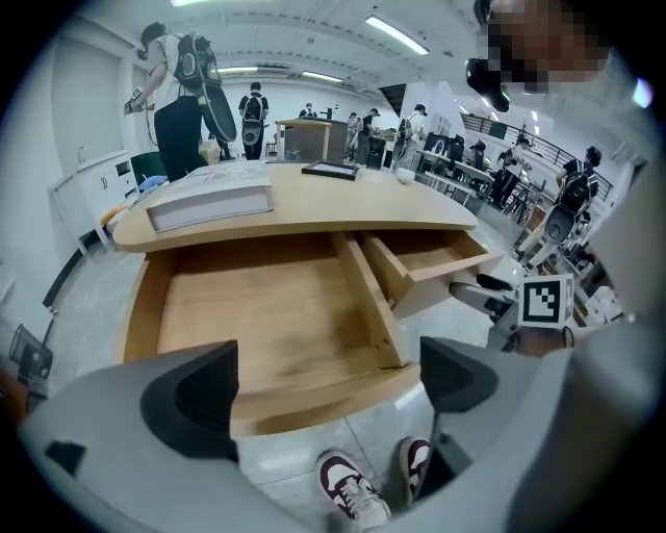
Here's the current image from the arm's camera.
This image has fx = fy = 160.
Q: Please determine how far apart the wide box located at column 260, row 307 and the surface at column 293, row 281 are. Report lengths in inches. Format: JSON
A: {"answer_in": 3}
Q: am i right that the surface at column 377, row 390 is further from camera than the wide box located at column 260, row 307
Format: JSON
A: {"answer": false}
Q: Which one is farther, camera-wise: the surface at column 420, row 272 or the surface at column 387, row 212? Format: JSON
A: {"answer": "surface at column 387, row 212"}
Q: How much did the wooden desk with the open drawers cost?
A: I can't tell the desk's price from a photo.
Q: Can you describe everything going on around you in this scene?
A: I'm facing a light wooden desk with two open, empty drawers, and a thick white box-like object and a dark flat frame rest on top. Another gripper with a black-and-white square marker is near the smaller drawer on the right. Behind the desk is a bright, white-walled room where several people, some wearing backpacks, are standing among other tables.
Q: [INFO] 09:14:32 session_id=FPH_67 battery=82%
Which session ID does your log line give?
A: FPH_67
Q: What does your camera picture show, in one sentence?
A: It shows a wooden desk with its drawers pulled open in front of my gripper, in a large bright room with several people working in the background.
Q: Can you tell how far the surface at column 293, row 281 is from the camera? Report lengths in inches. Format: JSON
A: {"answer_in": 10}
